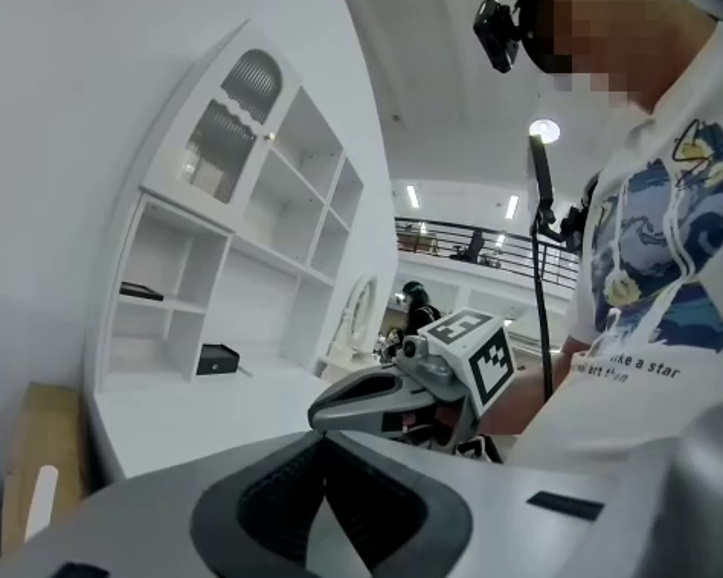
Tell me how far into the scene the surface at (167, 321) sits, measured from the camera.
64.8cm.

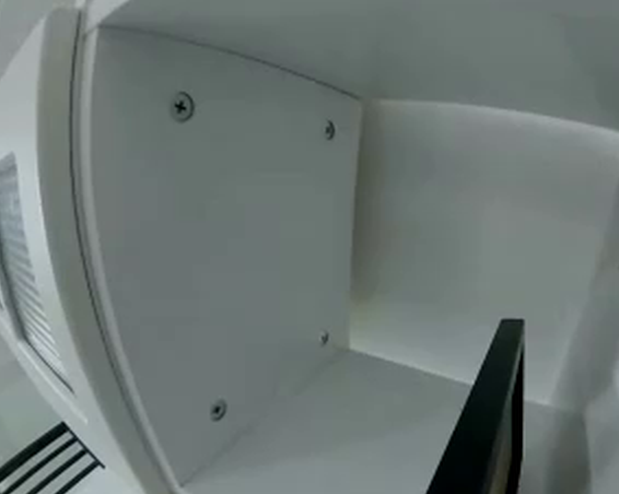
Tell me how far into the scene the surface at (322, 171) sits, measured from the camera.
27.6cm.

